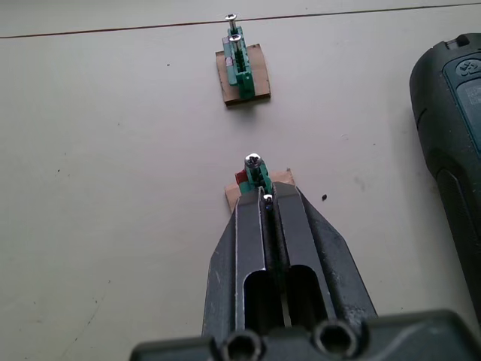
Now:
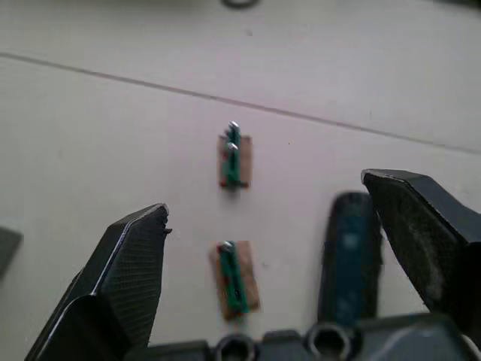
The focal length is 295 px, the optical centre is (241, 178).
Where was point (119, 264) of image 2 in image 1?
on the gripper
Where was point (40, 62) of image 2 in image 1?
out of view
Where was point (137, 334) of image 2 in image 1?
on the gripper
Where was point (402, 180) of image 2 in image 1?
on the gripper
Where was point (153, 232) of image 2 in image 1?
on the gripper
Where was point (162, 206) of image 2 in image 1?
on the gripper
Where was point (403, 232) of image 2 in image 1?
on the gripper
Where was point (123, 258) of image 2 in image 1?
on the gripper
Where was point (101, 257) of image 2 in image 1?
on the gripper
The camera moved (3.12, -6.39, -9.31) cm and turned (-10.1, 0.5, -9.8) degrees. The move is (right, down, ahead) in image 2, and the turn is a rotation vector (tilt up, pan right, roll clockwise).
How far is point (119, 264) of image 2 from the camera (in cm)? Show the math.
In image 1: it moves with the camera, so can't triangulate
Estimated depth ≈ 6.8 cm
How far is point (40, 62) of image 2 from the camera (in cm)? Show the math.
In image 1: out of view, so can't triangulate
Estimated depth ≈ 26.1 cm
